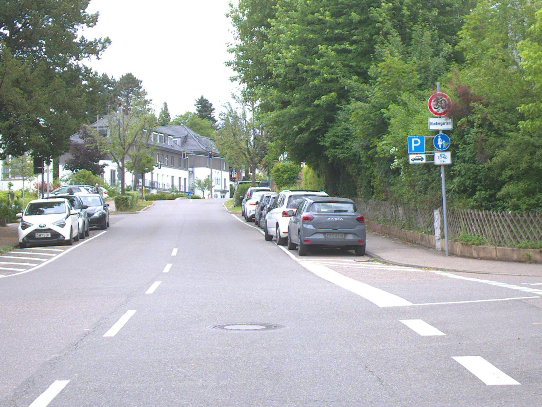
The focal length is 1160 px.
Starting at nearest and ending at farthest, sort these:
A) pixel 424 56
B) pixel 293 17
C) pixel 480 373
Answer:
pixel 480 373 < pixel 424 56 < pixel 293 17

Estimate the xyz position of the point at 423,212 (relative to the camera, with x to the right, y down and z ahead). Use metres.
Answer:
(4.45, 0.26, 33.90)

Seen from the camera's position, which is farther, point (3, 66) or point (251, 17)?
point (251, 17)

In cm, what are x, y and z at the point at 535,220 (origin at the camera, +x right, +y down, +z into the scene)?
(590, 37, 2585)

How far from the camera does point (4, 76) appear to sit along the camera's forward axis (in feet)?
126

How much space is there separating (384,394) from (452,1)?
36465 millimetres

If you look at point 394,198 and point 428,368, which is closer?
point 428,368

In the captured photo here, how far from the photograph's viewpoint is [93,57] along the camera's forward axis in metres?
45.0

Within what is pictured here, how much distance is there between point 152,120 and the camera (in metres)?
73.0

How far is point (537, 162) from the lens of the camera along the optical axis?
26702mm

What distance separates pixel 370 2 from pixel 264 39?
651cm

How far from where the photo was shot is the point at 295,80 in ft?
161

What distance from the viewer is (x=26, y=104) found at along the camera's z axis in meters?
39.7

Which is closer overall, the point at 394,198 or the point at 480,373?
the point at 480,373

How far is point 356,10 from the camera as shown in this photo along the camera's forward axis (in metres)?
44.5

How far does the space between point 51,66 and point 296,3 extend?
12.0 metres

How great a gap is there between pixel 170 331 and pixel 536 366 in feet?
14.6

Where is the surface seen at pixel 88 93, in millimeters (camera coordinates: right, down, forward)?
(-6496, -3878, 41473)

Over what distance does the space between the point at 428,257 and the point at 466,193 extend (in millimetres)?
2154

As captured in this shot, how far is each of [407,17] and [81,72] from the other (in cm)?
1286

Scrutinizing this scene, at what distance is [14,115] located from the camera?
132 ft

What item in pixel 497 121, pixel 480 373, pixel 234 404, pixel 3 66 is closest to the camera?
pixel 234 404

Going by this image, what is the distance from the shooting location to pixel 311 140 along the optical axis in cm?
4787
